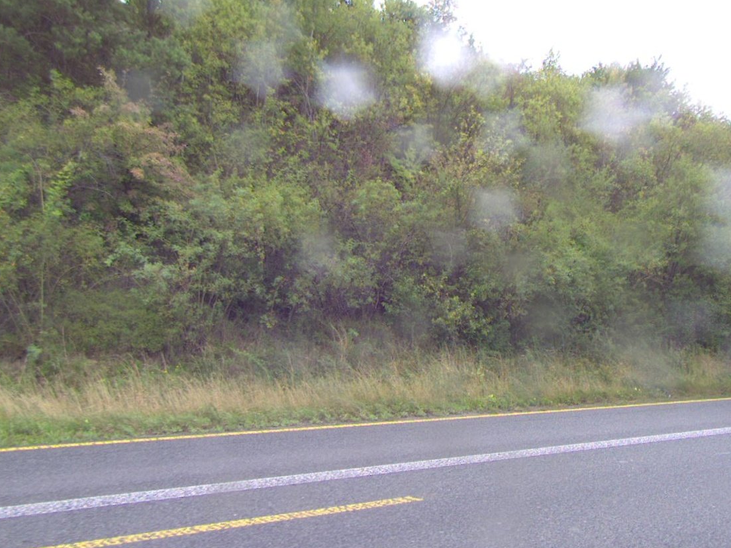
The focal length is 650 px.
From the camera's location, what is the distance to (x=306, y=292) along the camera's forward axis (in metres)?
13.9

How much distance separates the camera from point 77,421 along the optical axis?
831 centimetres

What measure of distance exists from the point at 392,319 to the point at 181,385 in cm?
614

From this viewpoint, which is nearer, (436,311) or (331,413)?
(331,413)

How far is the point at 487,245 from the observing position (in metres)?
17.2

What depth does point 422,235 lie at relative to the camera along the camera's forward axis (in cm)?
1603

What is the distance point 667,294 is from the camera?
2155 cm

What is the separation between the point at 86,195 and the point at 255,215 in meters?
3.46

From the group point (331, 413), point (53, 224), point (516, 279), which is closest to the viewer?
point (331, 413)

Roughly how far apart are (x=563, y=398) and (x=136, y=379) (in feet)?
27.5

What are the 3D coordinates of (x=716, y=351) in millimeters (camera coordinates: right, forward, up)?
(11842, 22321, -2548)

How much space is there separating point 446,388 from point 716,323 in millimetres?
14668

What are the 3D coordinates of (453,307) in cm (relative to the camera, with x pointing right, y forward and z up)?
(210, 1562, -78)

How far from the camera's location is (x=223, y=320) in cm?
1345

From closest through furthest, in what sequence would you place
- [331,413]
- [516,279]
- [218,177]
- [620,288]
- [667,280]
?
[331,413] < [218,177] < [516,279] < [620,288] < [667,280]

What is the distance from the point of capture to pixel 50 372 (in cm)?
1078

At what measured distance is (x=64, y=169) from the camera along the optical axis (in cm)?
1207

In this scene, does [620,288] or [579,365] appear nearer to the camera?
[579,365]

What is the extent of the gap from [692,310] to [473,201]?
1000 cm

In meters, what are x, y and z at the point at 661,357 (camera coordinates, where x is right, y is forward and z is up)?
(8.75, 19.47, -2.38)

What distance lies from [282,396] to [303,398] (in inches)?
18.8

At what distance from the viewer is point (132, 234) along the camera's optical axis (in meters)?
13.3

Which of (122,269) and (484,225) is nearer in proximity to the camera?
(122,269)
